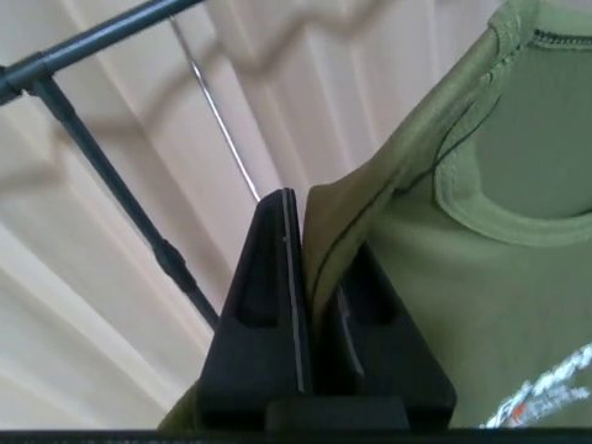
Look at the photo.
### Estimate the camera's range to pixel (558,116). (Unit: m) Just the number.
0.155

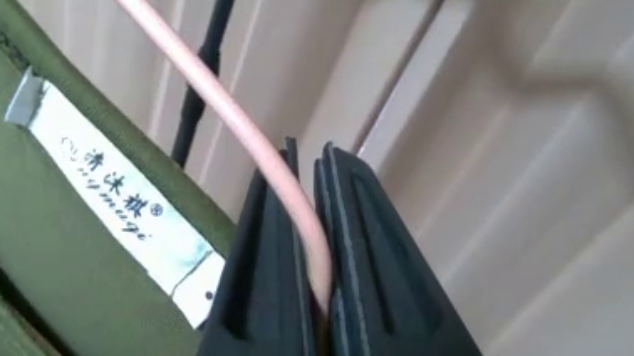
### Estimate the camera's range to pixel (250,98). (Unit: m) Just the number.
0.745

